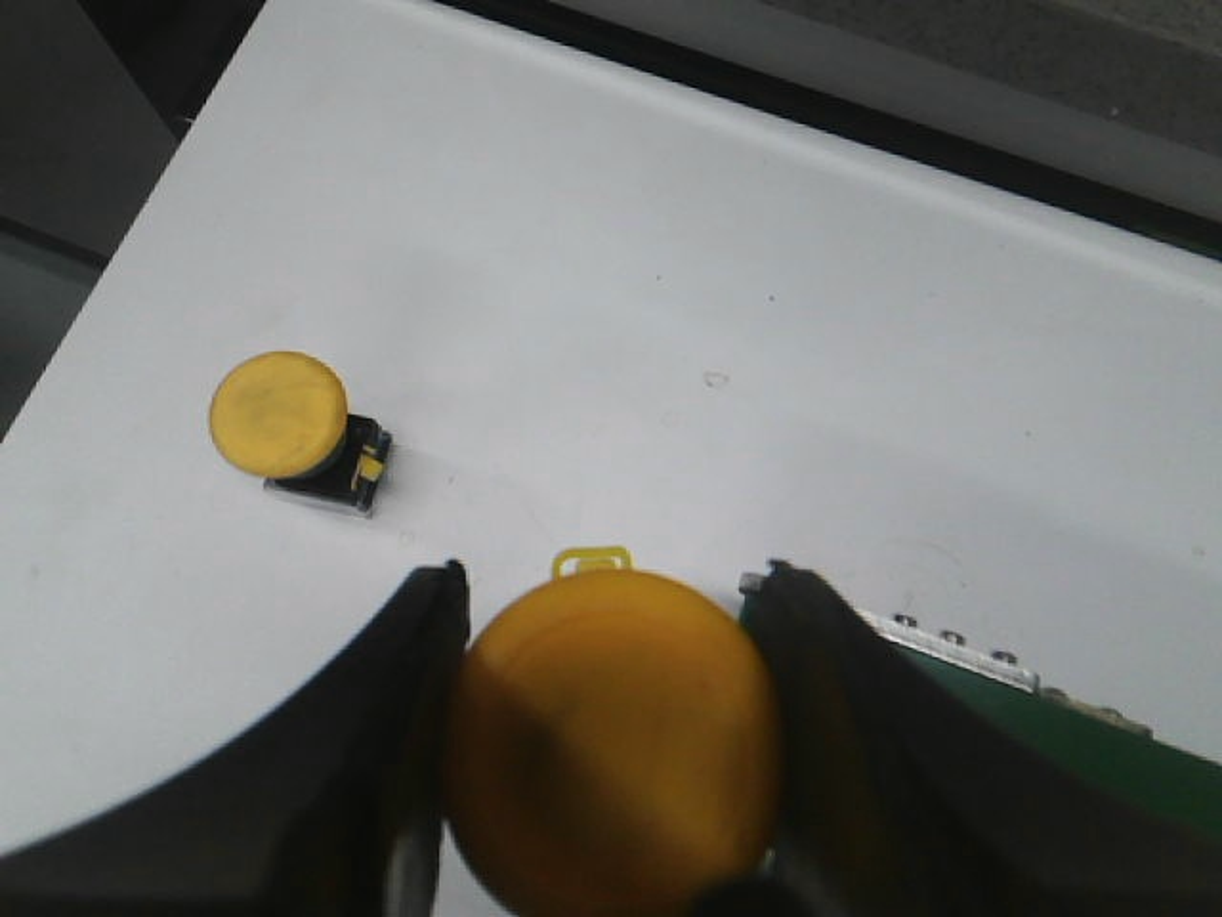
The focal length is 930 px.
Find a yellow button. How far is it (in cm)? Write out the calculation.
Location: (277, 419)
Endpoints: (210, 414), (346, 414)
Apparent size = 346 - 210 = 136 px
True size: about 3.7 cm
Distance from the camera = focal length * true size / apparent size = 930 * 3.7 / 136 = 25.3 cm
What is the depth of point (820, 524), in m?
0.34
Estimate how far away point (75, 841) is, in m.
0.07
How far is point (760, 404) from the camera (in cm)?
34.7
